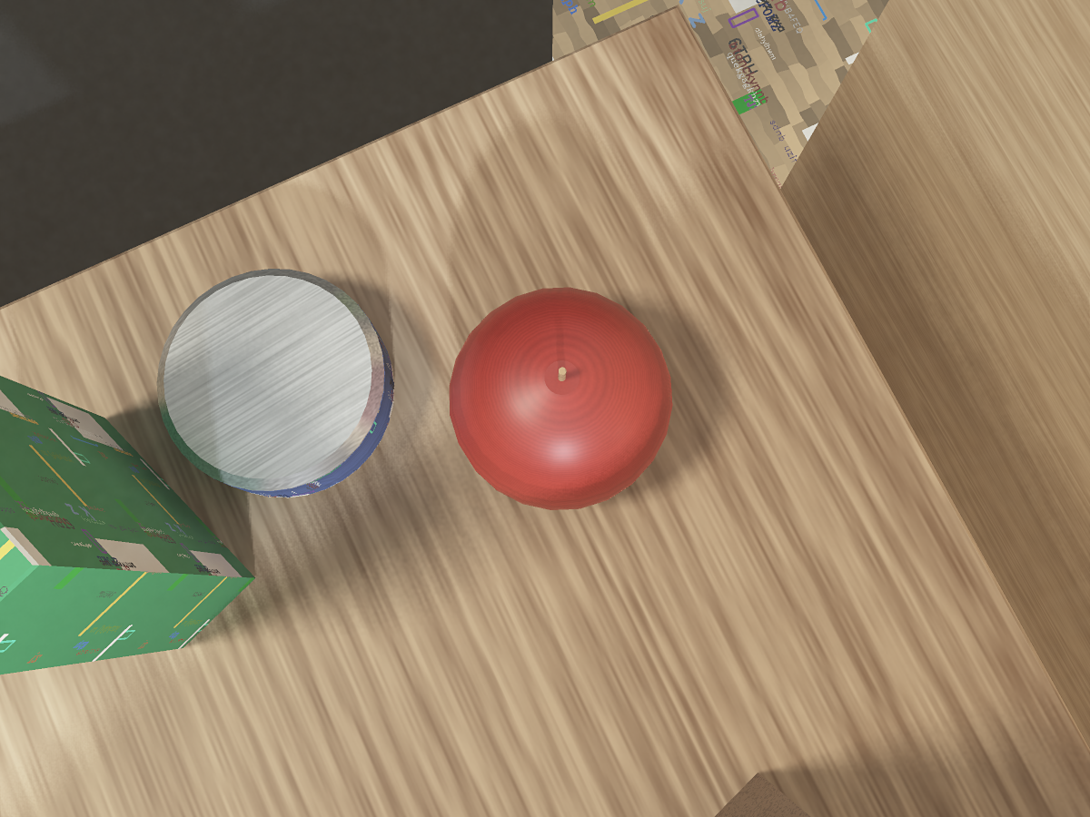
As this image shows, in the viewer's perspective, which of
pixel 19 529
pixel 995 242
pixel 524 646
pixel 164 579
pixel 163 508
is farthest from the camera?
pixel 995 242

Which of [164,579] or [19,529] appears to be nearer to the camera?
[19,529]

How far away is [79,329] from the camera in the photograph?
0.423 m

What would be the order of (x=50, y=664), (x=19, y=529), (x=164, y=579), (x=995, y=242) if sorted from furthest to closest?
(x=995, y=242) → (x=164, y=579) → (x=50, y=664) → (x=19, y=529)

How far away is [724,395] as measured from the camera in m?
0.417

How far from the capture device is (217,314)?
387 mm

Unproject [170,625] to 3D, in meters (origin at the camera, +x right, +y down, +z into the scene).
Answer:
(-0.130, 0.075, 0.359)

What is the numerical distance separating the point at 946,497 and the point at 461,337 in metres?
0.203

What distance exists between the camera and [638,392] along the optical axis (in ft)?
1.144

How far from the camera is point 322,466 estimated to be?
1.242ft

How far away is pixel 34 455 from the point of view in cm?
29.6

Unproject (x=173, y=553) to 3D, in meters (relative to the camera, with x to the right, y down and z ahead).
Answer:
(-0.120, 0.047, 0.333)

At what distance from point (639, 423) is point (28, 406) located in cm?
19.9

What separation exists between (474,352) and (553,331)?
3.0 centimetres

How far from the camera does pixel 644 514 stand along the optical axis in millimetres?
409

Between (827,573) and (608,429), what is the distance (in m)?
0.122

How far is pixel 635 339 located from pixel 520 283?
0.086m

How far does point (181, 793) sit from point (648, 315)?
10.18 inches

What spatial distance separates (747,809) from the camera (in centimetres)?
36.6

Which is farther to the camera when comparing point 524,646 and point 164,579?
point 524,646

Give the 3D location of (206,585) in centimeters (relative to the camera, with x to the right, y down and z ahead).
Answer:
(-11.6, 6.1, 35.6)

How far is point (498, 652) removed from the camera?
1.311 feet

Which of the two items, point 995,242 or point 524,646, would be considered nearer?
point 524,646
